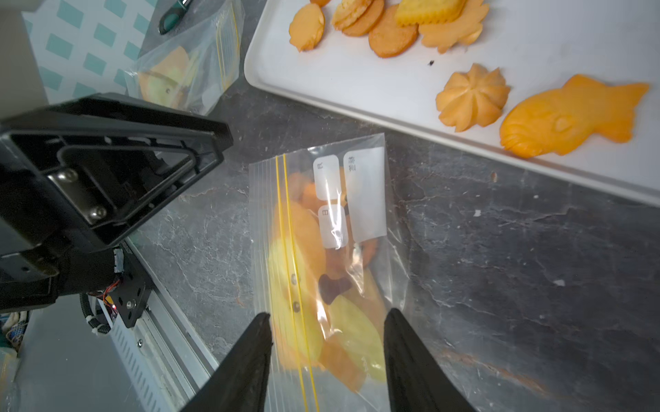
Prompt: Would the centre of the photo get closer to the ziploc bag at pixel (182, 76) if the ziploc bag at pixel (182, 76) were nudged slightly leftward?
Response: No.

Prompt: Would turning the camera to the right make the fish-shaped cookie drift toward the edge of the frame?
Response: No.

Prompt: If the photo were rotated 180 degrees, which side would the ziploc bag at pixel (182, 76) end up on, right or left?
Response: Right.

Prompt: If this image were split down the middle into two tiles, which tile would lack the fish-shaped cookie, left or right?
Response: Left.

